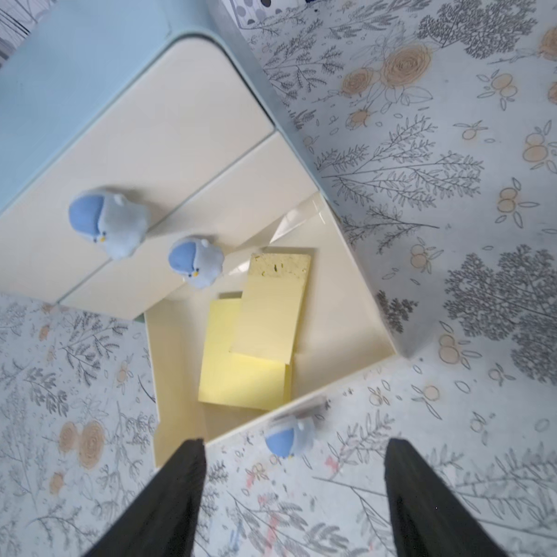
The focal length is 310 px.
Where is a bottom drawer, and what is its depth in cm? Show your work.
Location: (343, 339)
Opposite edges: (155, 387), (359, 271)
Apparent size = √((359 - 155)² + (387 - 271)²) = 235 px
Real size ≈ 17.2 cm
Distance from the camera = focal length × real size / apparent size = 310 × 17.2 / 235 = 22.7 cm
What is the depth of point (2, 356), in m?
0.429
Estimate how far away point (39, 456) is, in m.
0.335
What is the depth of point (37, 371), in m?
0.380
